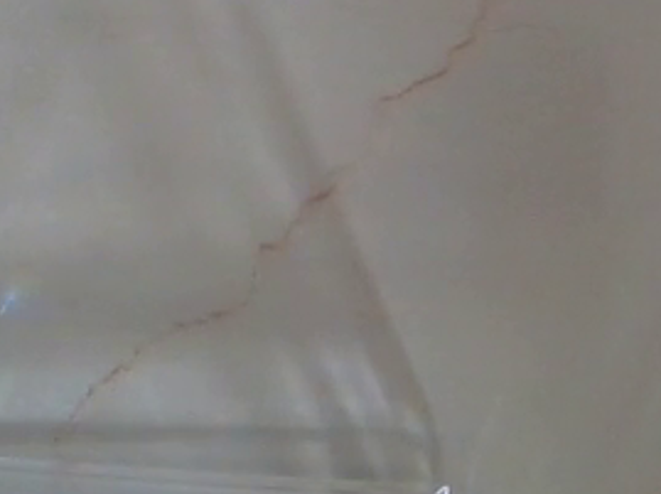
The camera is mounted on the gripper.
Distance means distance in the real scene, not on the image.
Q1. What's the distance between the point at (507, 129) and the point at (359, 409)? A rough figure will do.
A1. 0.05 metres

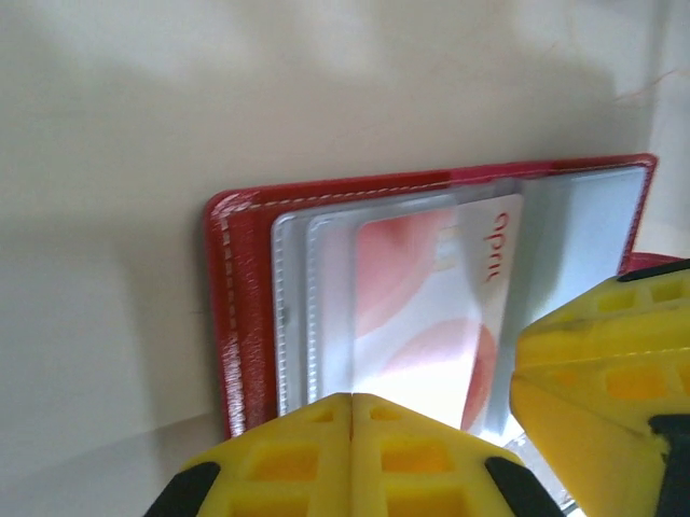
Q2. What's the distance between the card holder at (231, 302) and the point at (311, 486)? A rough figure will do.
A2. 0.04 metres

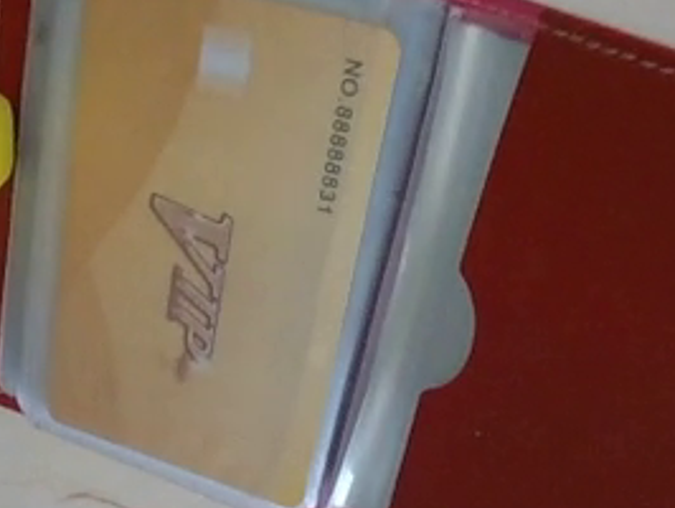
Q3. What's the distance between the tan credit card at (206, 229) and the point at (265, 69)? A rough figure will do.
A3. 0.03 metres

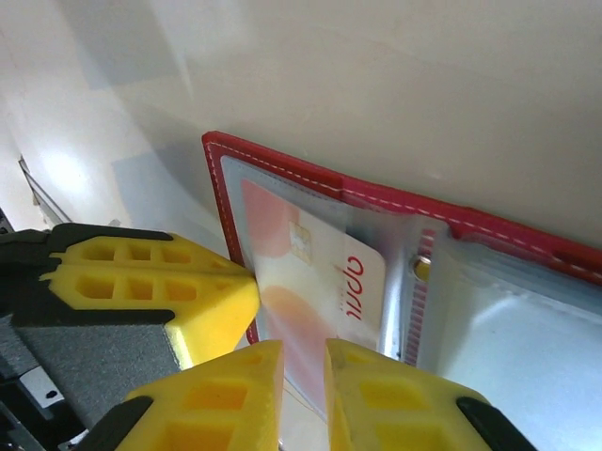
Q4. What's the distance between the whitish pink-marked card at (324, 287) and the point at (493, 396)? A rough figure will do.
A4. 0.05 metres

